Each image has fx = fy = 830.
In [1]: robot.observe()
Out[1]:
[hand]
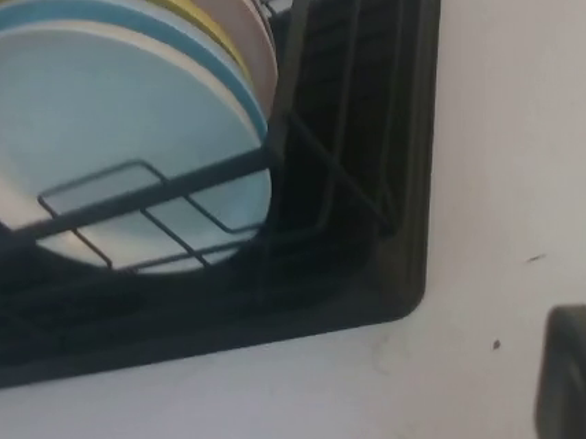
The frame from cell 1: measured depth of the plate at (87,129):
449 millimetres
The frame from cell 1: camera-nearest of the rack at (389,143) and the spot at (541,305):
the spot at (541,305)
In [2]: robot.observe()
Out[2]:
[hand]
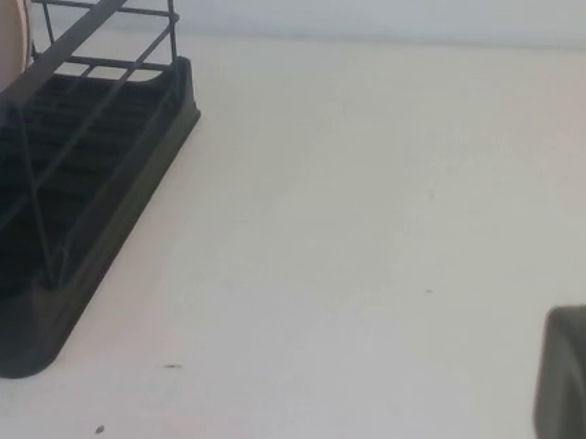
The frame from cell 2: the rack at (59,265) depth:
407 millimetres
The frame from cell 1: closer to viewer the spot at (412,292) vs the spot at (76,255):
the spot at (412,292)
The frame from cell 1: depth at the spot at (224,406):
444 millimetres
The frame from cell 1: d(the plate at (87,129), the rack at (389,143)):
164 millimetres
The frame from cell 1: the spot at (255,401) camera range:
434 millimetres
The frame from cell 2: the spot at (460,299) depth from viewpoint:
441 millimetres
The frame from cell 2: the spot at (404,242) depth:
486 millimetres
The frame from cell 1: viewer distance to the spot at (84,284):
517 millimetres
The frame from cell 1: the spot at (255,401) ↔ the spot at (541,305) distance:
153 millimetres
